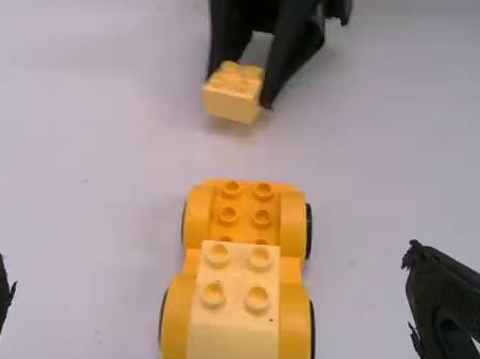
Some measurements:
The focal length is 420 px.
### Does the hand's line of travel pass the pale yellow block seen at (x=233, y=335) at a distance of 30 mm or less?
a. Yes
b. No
b

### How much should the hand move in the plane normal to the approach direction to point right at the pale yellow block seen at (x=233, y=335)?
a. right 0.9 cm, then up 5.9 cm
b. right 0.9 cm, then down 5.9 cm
b

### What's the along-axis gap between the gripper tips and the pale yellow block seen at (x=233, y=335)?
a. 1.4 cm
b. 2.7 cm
b

